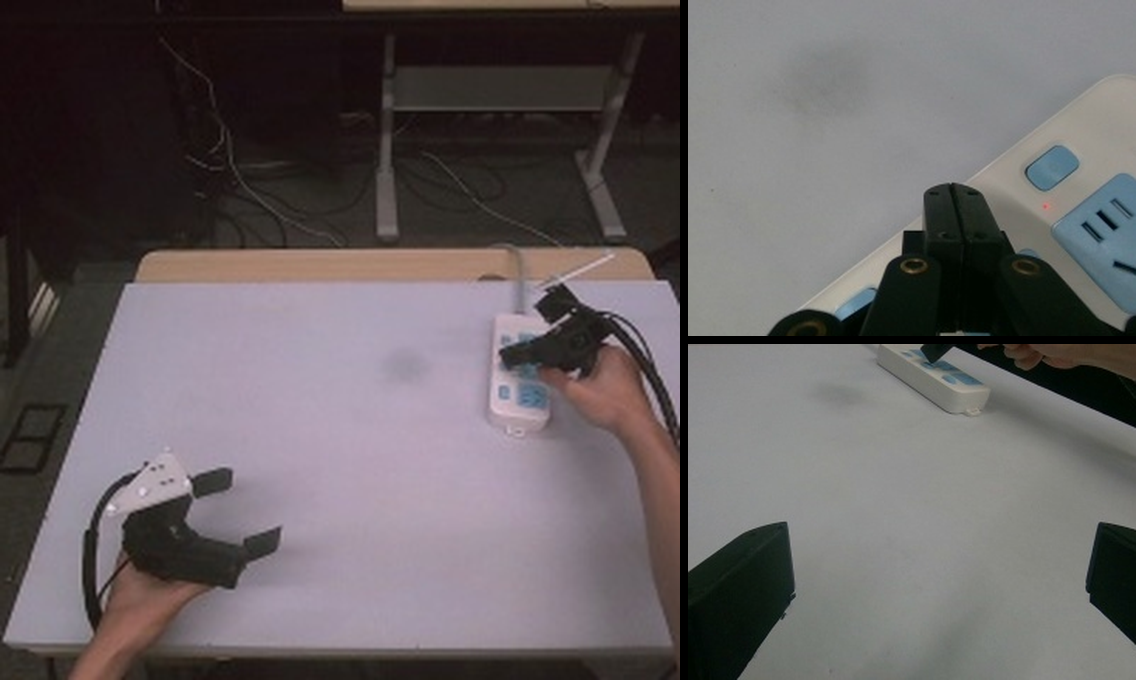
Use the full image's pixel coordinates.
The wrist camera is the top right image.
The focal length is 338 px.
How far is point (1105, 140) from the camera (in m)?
0.119
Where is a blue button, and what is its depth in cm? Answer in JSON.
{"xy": [1052, 166], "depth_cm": 11.9}
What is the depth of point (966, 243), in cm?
7.4
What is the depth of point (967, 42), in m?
0.179
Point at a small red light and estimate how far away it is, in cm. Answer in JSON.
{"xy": [1046, 206], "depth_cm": 11.4}
